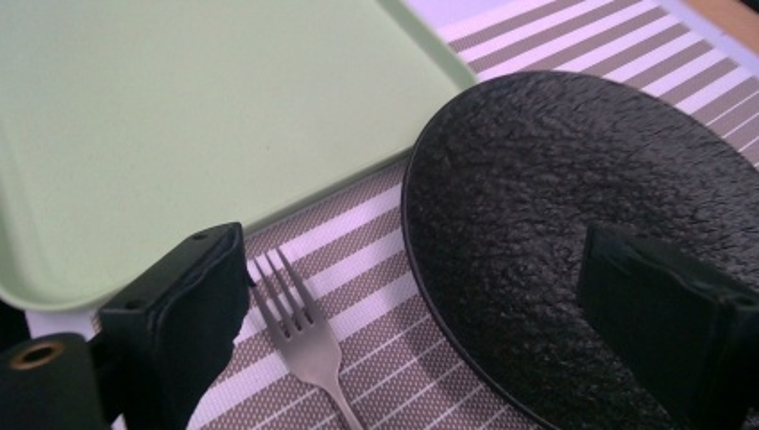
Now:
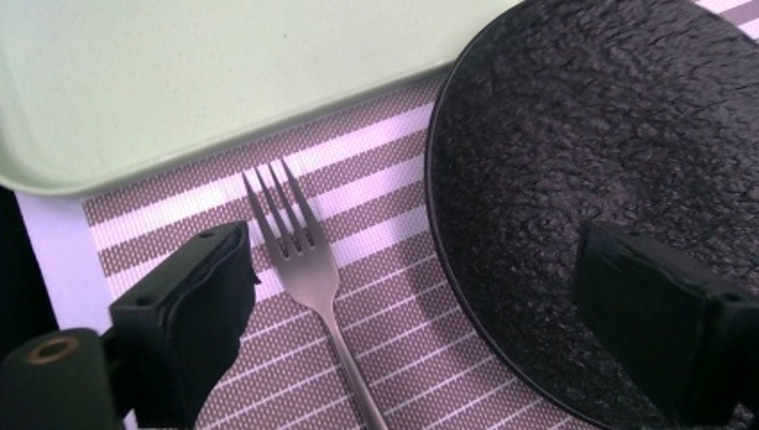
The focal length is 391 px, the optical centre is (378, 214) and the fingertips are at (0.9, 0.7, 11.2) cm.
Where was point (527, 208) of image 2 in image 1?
[503, 258]
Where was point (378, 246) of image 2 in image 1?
[374, 315]
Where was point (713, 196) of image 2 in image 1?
[666, 222]
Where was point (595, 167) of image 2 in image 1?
[555, 214]
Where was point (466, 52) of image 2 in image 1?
[421, 137]
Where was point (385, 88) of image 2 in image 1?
[357, 176]
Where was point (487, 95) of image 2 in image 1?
[447, 168]
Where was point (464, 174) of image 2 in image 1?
[440, 236]
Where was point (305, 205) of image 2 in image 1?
[301, 287]
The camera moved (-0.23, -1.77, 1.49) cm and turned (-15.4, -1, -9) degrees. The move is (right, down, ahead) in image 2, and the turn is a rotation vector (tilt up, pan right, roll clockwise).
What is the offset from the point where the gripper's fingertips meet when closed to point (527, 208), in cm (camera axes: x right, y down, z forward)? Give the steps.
Same point in image 1: (503, 258)
Lens distortion: small
Corrected for the turn = (503, 258) rotated by (15.4, 1, 9) degrees = (510, 172)
Shift in y = 172 - 208 = -36 px
Pixels from centre = 172 - 214 = -42 px
Depth = (focal length × move down - pixels from centre × move ahead) / shift = (391 × (-1.77) - (-42) × 1.49) / (-36) = (-692.07 - (-62.58)) / (-36) = -629.49 / (-36) = 17.5 cm
Right of the camera = (x - centre x) × depth / focal length = (527 - 378) × 17.5 / 391 = 6.7 cm
Down from the camera = (y - centre y) × depth / focal length = (208 - 214) × 17.5 / 391 = -0.3 cm
From the fingertips = (right, down, depth) - fingertips = (6.7, -0.3, 17.5) - (0.9, 0.7, 11.2) = (5.8, -1.0, 6.3) cm
Would closing now pinch that exact spot? no
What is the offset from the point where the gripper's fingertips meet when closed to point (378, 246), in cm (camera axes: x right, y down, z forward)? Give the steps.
Same point in image 1: (374, 315)
Lens distortion: small
Corrected for the turn = (374, 315) rotated by (15.4, 1, 9) degrees = (374, 207)
Shift in y = 207 - 246 = -39 px
Pixels from centre = 207 - 214 = -7 px
Depth = (focal length × move down - pixels from centre × move ahead) / shift = (391 × (-1.77) - (-7) × 1.49) / (-39) = (-692.07 - (-10.43)) / (-39) = -681.64 / (-39) = 17.5 cm
Right of the camera = (x - centre x) × depth / focal length = (378 - 378) × 17.5 / 391 = 0.0 cm
Down from the camera = (y - centre y) × depth / focal length = (246 - 214) × 17.5 / 391 = 1.4 cm
From the fingertips = (right, down, depth) - fingertips = (0.0, 1.4, 17.5) - (0.9, 0.7, 11.2) = (-0.9, 0.7, 6.3) cm
Would closing now pinch that exact spot? no
